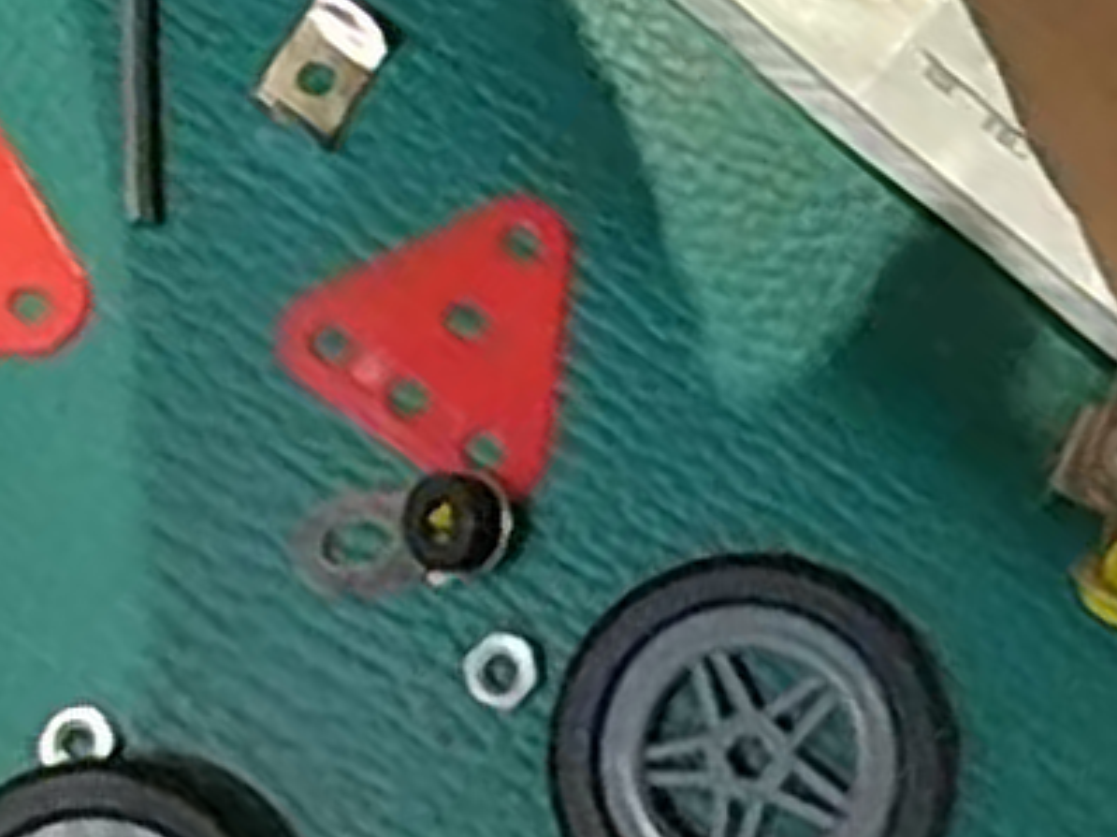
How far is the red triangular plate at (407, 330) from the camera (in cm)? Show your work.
Edge pixels: (518, 196), (518, 499)
Physical size ≈ 3.2 cm
Size in the image = 499 - 196 = 303 px
Focal length ≈ 1990 px
Depth = focal length · physical size / size in the image = 1990 · 3.2 / 303 = 21.0 cm
